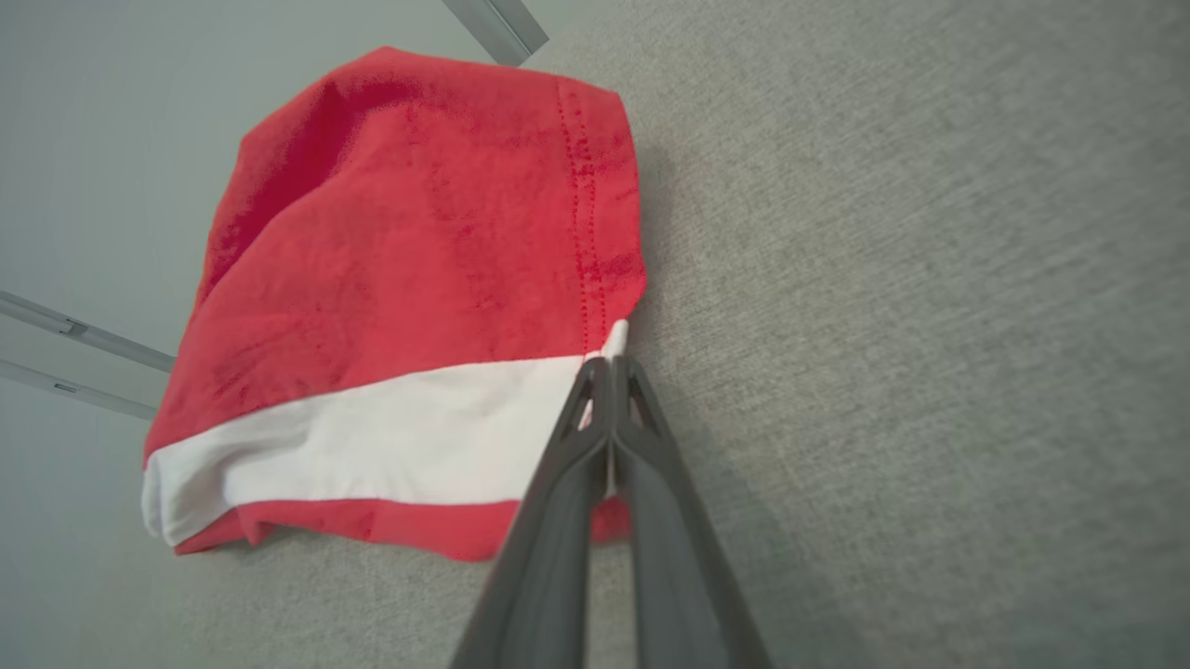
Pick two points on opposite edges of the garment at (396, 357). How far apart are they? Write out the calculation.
Real size ≈ 15.3 cm
Edges: (343, 534), (486, 66)
Size in the image = √((486 - 343)² + (534 - 66)²) = 489 px
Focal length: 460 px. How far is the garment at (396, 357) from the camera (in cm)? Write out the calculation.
Distance from the camera = focal length × real size / size in the image = 460 × 15.3 / 489 = 14.4 cm
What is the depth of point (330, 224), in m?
0.15
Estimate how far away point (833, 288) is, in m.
0.10
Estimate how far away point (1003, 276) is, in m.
0.08
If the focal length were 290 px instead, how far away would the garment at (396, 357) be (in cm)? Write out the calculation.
Distance from the camera = focal length × real size / size in the image = 290 × 15.3 / 489 = 9.1 cm
